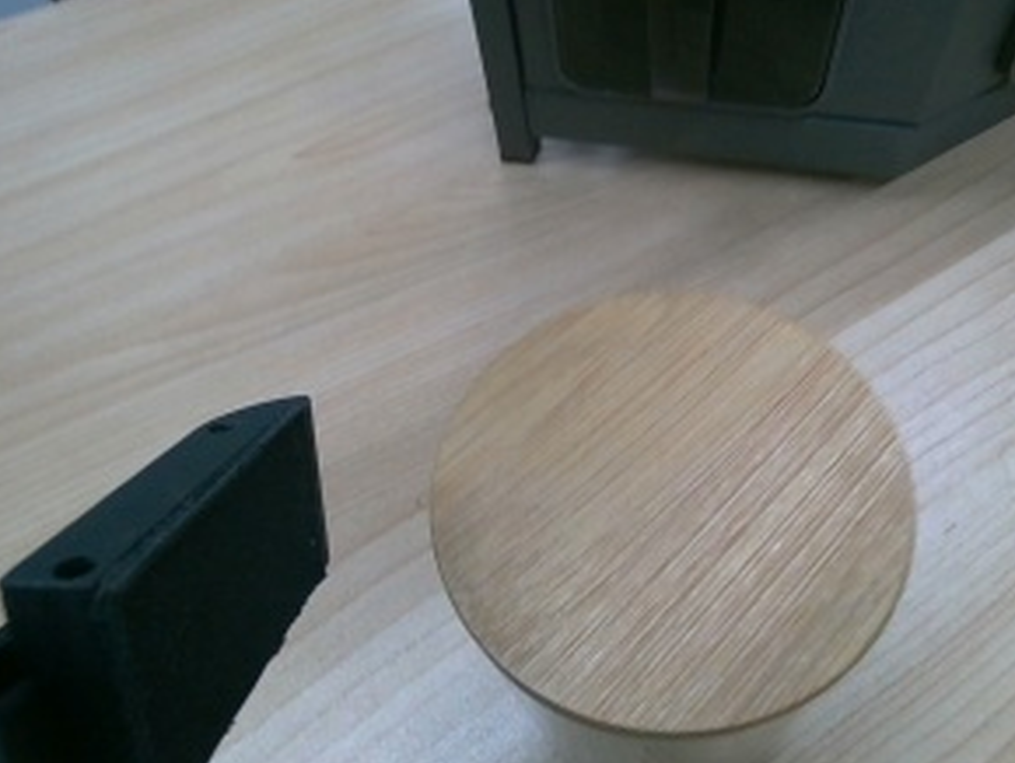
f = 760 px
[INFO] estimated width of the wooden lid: 7cm.
